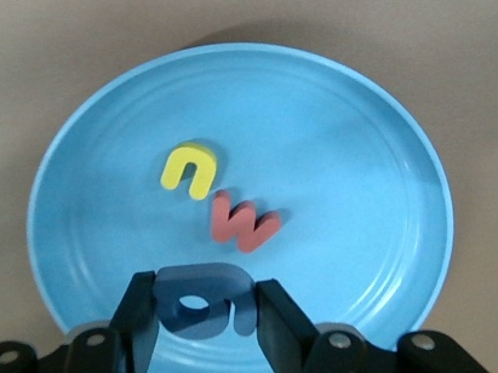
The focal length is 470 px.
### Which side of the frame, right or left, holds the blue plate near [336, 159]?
Right

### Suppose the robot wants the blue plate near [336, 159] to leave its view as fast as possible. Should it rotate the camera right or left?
Left

